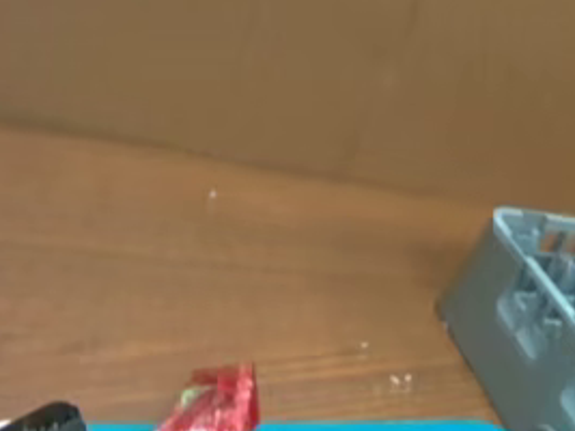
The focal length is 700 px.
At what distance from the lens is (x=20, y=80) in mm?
629

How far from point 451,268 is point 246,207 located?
0.21 metres

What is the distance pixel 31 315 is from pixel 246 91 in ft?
0.97

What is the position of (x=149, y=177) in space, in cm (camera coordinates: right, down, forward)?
(-11.5, -3.3, 64.3)

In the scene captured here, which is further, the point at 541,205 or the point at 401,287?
the point at 541,205

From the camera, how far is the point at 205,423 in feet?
1.33

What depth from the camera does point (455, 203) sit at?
806 millimetres

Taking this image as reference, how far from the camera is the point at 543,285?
1.630 ft

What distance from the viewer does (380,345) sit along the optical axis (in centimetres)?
54.6

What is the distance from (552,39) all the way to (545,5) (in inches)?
1.69

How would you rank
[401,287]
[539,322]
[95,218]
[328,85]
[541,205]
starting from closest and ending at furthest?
[539,322] < [95,218] < [401,287] < [328,85] < [541,205]

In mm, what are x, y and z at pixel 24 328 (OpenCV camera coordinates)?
(-154, 68, 460)

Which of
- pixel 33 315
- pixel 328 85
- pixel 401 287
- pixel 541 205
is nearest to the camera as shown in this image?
pixel 33 315

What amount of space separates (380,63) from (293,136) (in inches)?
4.46

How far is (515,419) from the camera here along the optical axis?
1.652ft

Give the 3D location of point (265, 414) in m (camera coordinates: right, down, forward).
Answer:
(-0.011, 0.125, 0.456)

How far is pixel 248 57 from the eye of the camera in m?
0.65

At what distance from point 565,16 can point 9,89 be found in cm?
53.0

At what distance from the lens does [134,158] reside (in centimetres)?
66.2

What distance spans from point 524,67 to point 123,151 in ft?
1.36

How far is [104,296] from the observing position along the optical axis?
503 mm

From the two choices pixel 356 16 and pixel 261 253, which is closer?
pixel 261 253

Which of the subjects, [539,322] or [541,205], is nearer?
[539,322]
